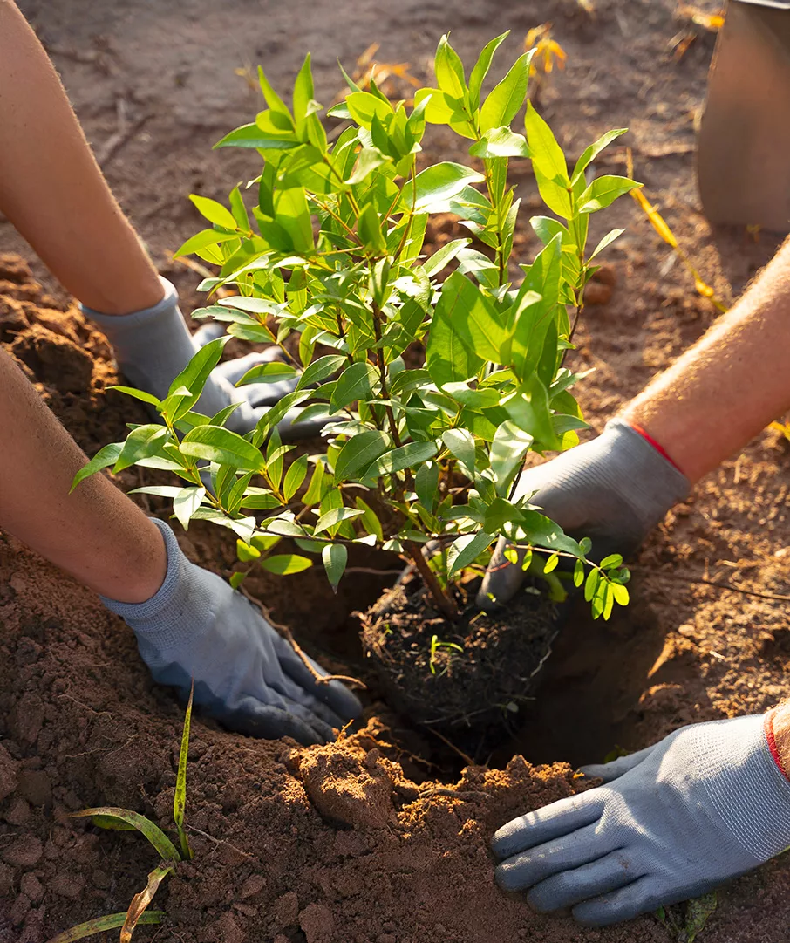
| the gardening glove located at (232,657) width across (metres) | 0.082 |
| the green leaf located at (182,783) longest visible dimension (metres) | 0.118 |
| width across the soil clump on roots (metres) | 0.143 |
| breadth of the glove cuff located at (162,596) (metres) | 0.074 |
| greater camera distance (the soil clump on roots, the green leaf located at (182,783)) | soil clump on roots |
